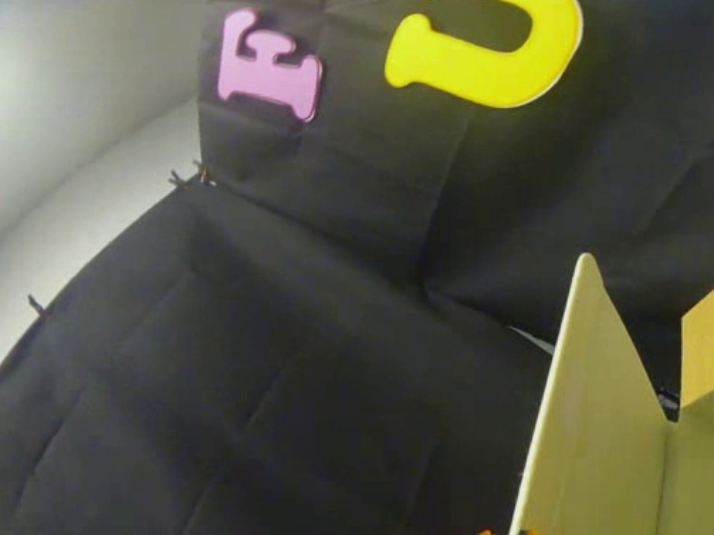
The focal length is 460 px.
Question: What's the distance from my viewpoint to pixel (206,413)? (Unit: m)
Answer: around 0.833 m

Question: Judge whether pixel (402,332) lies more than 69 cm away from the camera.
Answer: yes

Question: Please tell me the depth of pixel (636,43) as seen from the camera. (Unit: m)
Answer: around 0.542 m

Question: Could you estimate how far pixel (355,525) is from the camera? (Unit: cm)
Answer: around 68.8 cm

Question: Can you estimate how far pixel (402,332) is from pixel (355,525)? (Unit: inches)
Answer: around 18.4 in

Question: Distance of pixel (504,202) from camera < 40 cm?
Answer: no

